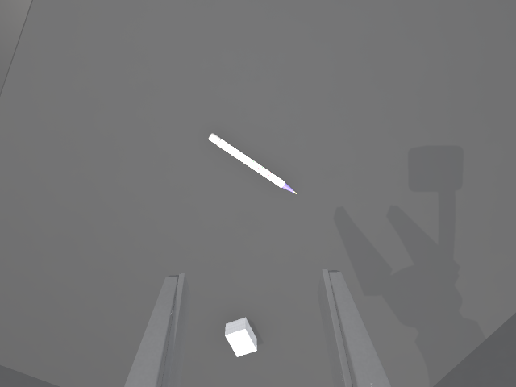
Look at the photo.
Estimate how far the block sits to the left or right of the gripper tips. Give it in mm. No need to be exact. Use a full sentence.
=> Seen from the wrist camera, the block is offset from the fingertips by 15 mm left.
What's the sideways correction so the jaws line up with point (260, 251) in mm? No need to be exact. Use a full sentence.
=> The side-to-side move that centers the gripper on point (260, 251) is 10 mm right.
how far sideways is point (110, 73) from the tool tip
Give it in mm. No need to be exact. Use a full sentence.
=> To line the gripper up with point (110, 73), it needs to move 131 mm left.
Relative to the gripper, how far over to the left or right is point (446, 271) in mm? No need to be exact. Use a full sentence.
=> The lateral shift required before the jaws line up with point (446, 271) is 240 mm right.
Tell me if the tool tip is pointed at the pen with no more than 50 mm of miss.
=> no
How far off is the block from whoever took this picture in mm? No need to be exact. Use a full sentence.
=> The depth at the block is 425 mm.
